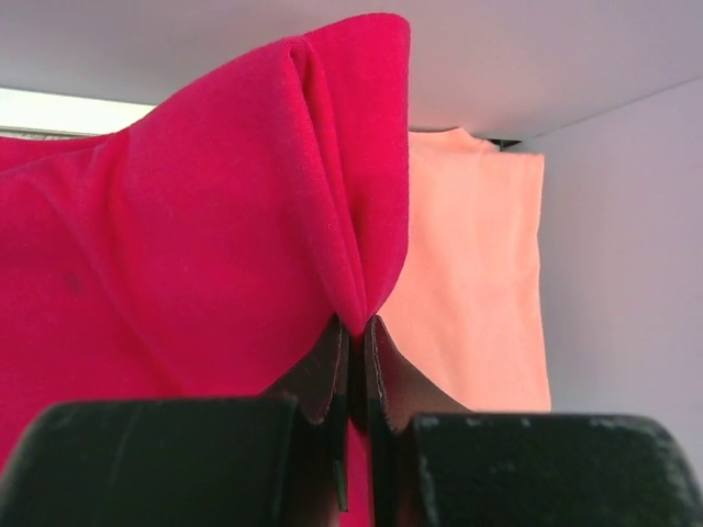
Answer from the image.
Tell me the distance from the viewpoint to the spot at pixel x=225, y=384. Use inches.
The spot at pixel x=225, y=384 sits about 6.1 in away.
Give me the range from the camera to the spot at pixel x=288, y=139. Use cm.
13.1 cm or so.
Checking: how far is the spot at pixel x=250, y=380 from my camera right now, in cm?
About 15.3 cm.
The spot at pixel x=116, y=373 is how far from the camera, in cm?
Its depth is about 16.0 cm.
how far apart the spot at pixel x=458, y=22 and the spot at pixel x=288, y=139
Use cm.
Around 11.9 cm, point to point.
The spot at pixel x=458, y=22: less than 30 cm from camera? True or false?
true
